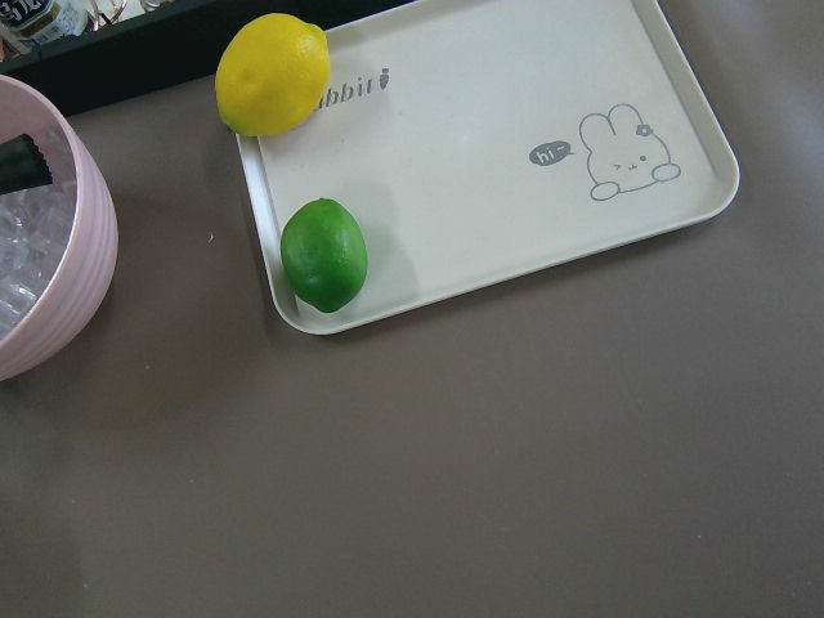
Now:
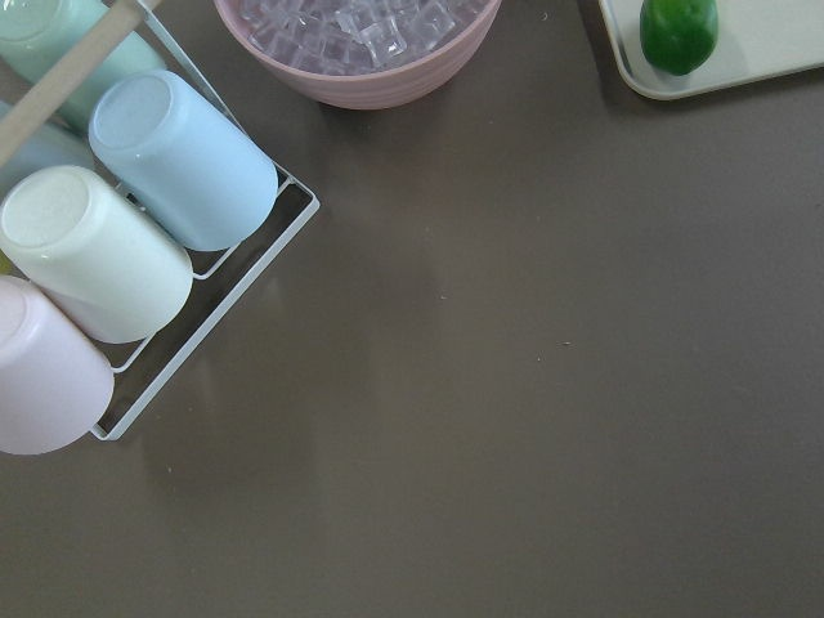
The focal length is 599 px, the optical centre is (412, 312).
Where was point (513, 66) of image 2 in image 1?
[175, 298]
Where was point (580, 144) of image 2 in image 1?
[241, 388]
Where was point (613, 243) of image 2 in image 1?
[272, 509]
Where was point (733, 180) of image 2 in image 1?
[403, 423]
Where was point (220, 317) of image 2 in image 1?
out of view
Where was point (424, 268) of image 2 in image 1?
[68, 550]
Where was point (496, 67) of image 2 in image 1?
[157, 300]
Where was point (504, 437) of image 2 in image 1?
out of view
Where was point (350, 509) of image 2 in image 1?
out of view
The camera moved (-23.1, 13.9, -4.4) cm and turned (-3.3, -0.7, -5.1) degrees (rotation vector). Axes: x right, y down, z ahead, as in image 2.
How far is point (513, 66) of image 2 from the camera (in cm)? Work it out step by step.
Same point in image 1: (175, 298)
Lens distortion: small
Corrected for the turn = (175, 298) rotated by (3.3, 0.7, 5.1) degrees = (186, 243)
Shift in x = 186 − 513 = -327 px
Pixels from centre = 186 − 412 = -226 px
Depth = (focal length × move right − pixels from centre × move ahead) ÷ shift = (599 × (-23.1) − (-226) × (-4.4)) ÷ (-327) = (-13836.9 − 994.4) ÷ (-327) = -14831.3 ÷ (-327) = 45.4 cm
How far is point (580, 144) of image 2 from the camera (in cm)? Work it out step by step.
Same point in image 1: (241, 388)
Lens distortion: small
Corrected for the turn = (241, 388) rotated by (3.3, 0.7, 5.1) degrees = (245, 338)
Shift in x = 245 − 580 = -335 px
Pixels from centre = 245 − 412 = -167 px
Depth = (focal length × move right − pixels from centre × move ahead) ÷ shift = (599 × (-23.1) − (-167) × (-4.4)) ÷ (-335) = (-13836.9 − 734.8) ÷ (-335) = -14571.7 ÷ (-335) = 43.5 cm
